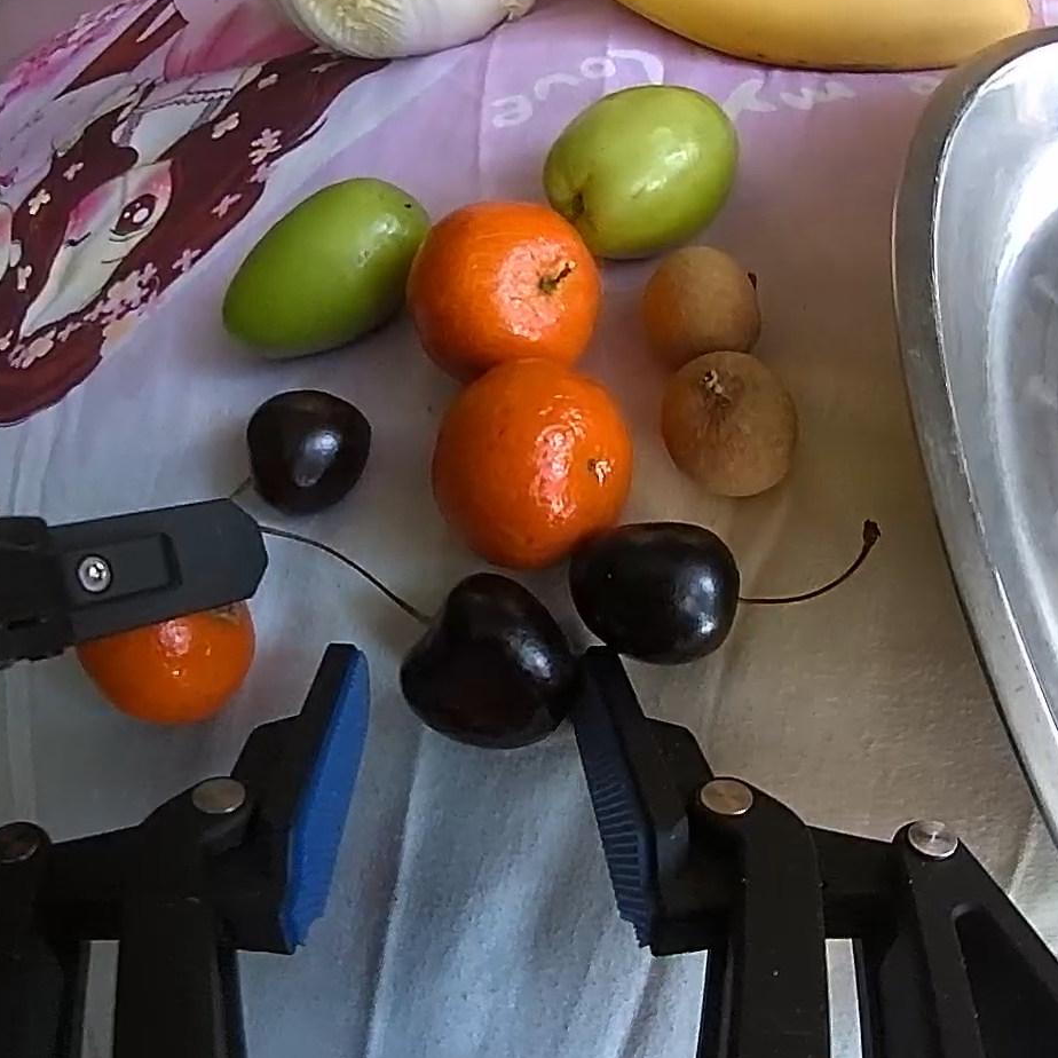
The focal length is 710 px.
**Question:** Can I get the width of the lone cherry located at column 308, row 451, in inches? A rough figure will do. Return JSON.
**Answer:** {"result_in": 1}

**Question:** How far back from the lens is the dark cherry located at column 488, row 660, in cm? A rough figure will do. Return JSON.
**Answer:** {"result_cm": 11}

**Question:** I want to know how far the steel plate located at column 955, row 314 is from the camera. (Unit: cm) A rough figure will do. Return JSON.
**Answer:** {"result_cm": 10}

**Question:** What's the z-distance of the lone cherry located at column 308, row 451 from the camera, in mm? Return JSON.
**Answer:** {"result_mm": 141}

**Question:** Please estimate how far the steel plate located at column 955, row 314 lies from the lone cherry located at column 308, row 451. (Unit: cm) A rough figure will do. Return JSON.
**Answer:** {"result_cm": 13}

